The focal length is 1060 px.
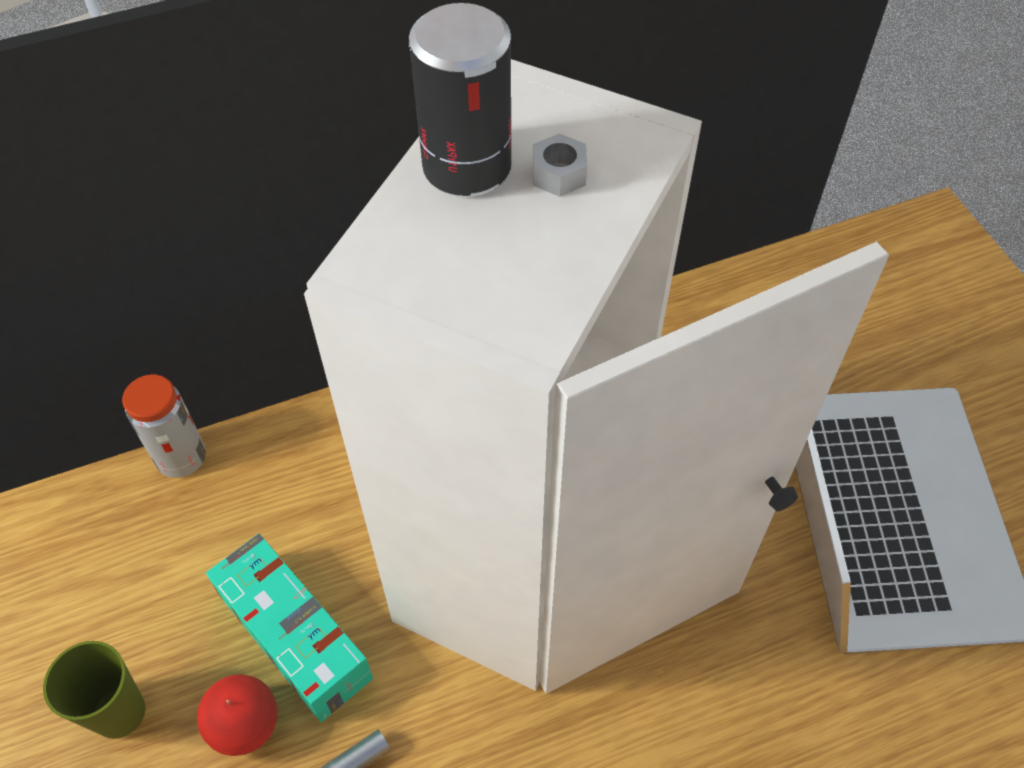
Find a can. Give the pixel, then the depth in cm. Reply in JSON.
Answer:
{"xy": [463, 97], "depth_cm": 68.9}

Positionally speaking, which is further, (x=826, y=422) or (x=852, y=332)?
(x=826, y=422)

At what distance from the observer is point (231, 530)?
4.248 ft

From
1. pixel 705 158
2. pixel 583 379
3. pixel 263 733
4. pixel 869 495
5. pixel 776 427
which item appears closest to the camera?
pixel 583 379

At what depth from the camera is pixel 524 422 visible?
0.721m

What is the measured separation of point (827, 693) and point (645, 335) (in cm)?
47.5

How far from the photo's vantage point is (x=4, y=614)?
48.68 inches

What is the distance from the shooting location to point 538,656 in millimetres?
1100

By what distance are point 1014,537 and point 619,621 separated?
53.3 centimetres

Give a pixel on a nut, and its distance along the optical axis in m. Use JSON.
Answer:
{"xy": [563, 154], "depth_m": 0.782}

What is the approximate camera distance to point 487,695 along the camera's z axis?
1.181m

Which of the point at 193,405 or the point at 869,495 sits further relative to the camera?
the point at 193,405

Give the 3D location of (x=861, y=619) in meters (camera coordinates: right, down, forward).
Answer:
(0.401, 0.270, 1.216)

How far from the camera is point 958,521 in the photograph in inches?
50.54

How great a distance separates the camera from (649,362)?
27.20 inches

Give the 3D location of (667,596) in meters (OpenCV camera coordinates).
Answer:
(0.164, 0.224, 1.117)

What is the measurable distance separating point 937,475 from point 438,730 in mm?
683

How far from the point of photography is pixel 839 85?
5.696 feet

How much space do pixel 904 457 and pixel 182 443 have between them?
2.926 ft
